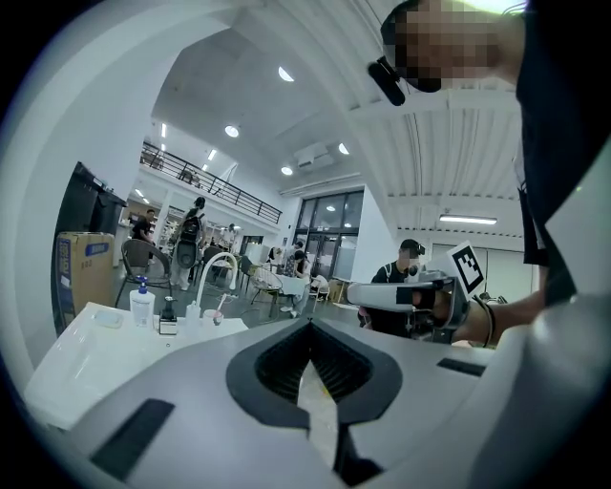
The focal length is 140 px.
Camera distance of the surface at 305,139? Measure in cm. Approximately 492 centimeters.
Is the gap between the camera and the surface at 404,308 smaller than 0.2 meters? Yes.
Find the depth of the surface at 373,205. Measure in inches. Close to 188 inches.
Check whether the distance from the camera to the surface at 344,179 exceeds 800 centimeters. No.
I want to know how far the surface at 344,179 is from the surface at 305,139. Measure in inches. Approximately 86 inches.
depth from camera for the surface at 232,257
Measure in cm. 63 centimeters or so.
